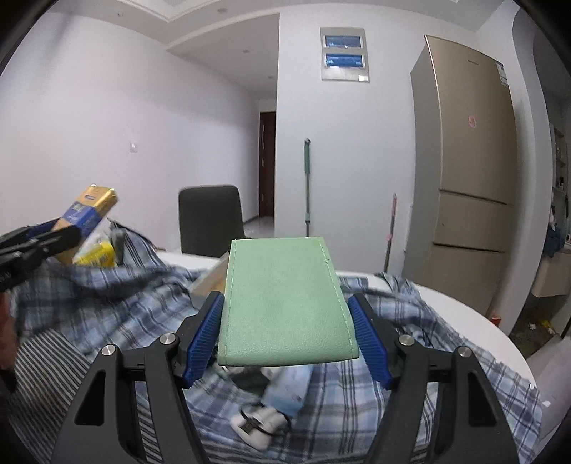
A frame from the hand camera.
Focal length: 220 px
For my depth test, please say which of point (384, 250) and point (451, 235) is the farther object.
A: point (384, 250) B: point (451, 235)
A

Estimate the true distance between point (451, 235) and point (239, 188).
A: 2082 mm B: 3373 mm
B

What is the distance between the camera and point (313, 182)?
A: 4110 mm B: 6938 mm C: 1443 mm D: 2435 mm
C

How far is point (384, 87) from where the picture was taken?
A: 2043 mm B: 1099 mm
B

